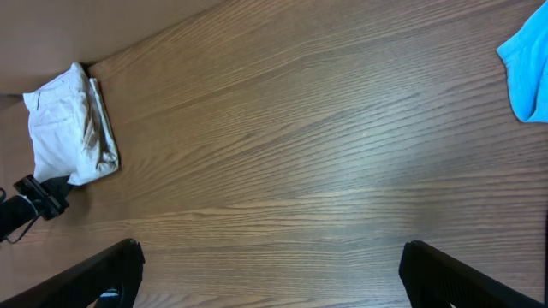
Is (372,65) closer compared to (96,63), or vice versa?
(372,65)

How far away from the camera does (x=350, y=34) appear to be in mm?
420

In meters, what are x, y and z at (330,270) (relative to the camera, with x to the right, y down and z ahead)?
(0.091, 0.183, 0.430)

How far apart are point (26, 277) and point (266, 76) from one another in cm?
89.5

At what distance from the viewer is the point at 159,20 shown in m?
0.541

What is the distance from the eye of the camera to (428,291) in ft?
0.265

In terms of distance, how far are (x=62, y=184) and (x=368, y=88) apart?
2.146ft

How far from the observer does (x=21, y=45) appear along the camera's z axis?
55.6 centimetres

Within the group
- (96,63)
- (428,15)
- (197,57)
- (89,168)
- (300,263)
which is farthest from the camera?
(96,63)

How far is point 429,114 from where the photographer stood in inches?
14.81

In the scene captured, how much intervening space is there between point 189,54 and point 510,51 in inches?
19.87

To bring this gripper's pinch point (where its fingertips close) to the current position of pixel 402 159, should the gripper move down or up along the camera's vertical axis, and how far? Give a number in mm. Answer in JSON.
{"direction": "up", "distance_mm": 25}

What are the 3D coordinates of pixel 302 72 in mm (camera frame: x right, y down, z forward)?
(51, -131, 451)

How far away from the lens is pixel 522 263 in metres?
0.334

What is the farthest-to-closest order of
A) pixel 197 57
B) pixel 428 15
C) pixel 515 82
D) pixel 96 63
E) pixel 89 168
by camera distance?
pixel 96 63
pixel 89 168
pixel 197 57
pixel 428 15
pixel 515 82

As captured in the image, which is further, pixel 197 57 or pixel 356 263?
pixel 197 57

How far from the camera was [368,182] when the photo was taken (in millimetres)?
408

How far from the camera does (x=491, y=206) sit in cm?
34.6

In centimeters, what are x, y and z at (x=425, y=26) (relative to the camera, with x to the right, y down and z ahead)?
(21.3, -17.3, 37.9)

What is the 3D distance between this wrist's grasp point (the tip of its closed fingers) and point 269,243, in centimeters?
39.7

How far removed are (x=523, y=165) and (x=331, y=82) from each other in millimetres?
265

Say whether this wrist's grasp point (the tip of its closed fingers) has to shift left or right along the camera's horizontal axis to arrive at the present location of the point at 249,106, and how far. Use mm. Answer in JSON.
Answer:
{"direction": "left", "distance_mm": 38}

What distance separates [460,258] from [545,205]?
0.113 m

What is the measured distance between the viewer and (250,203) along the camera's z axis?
1.603ft

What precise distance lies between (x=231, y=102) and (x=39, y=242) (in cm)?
70.7

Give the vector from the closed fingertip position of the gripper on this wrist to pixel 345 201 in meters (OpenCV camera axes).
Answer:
(0.113, 0.039, 0.326)

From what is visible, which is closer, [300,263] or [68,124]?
[300,263]
